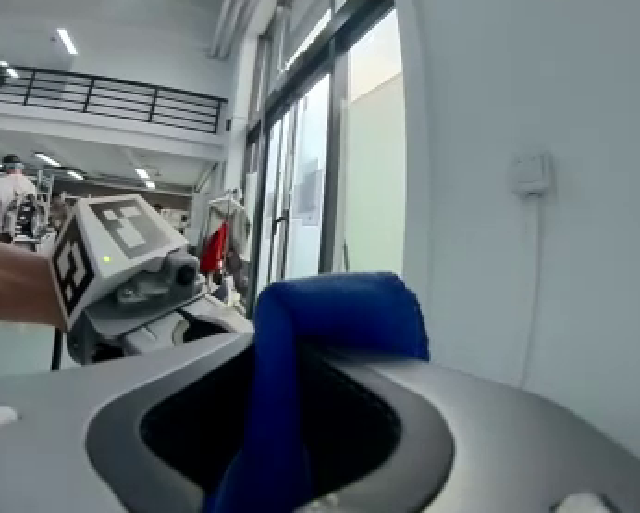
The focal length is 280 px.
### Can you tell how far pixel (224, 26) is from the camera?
Estimated at 378 cm.

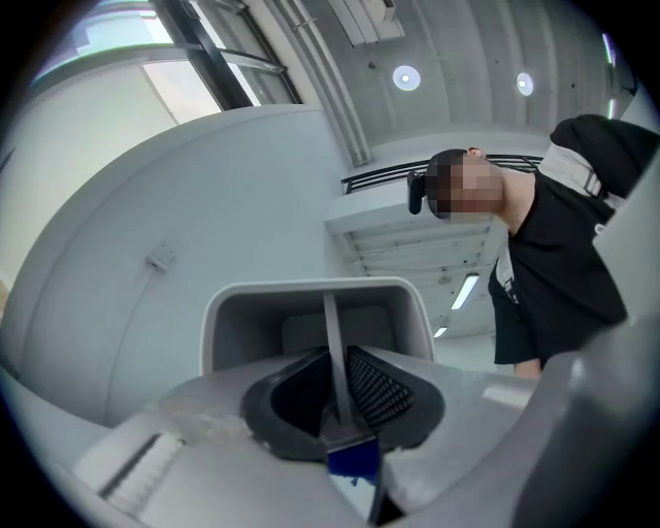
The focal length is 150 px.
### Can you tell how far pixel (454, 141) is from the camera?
Estimated at 204 cm.

